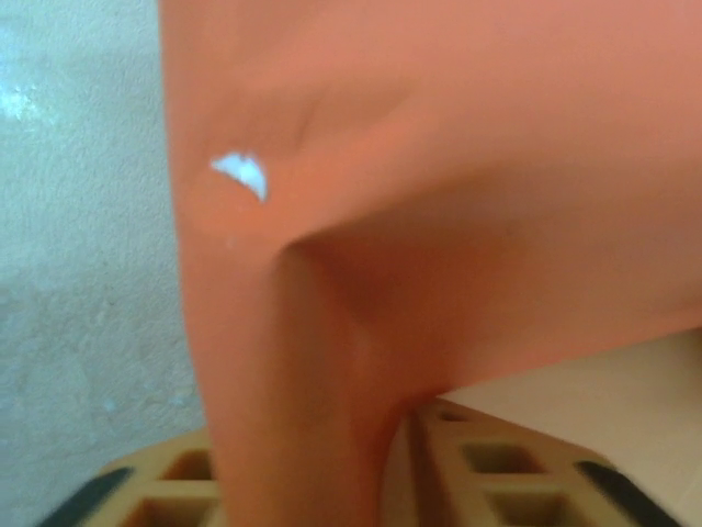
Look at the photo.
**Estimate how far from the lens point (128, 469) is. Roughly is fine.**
6 cm

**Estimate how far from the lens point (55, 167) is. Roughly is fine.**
12 cm

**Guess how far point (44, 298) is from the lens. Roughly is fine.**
11 cm

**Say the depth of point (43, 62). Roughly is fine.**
13 cm

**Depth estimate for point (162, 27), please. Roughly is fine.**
13 cm

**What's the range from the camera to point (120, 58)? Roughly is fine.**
13 cm

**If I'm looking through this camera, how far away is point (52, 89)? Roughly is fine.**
12 cm

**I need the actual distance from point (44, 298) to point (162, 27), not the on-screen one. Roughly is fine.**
9 cm

